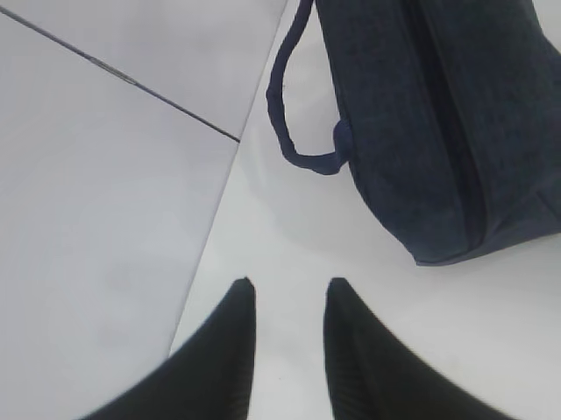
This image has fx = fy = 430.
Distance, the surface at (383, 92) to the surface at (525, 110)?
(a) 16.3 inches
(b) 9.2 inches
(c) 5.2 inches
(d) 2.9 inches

(d) 2.9 inches

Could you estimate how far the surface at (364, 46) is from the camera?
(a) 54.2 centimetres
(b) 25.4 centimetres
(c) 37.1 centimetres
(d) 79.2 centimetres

(b) 25.4 centimetres

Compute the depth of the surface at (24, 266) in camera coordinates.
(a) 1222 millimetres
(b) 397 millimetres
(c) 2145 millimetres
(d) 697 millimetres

(b) 397 millimetres

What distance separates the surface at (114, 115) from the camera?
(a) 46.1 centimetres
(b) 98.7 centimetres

(a) 46.1 centimetres

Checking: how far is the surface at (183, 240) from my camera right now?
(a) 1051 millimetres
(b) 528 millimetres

(b) 528 millimetres

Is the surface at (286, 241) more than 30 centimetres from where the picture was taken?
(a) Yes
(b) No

(a) Yes

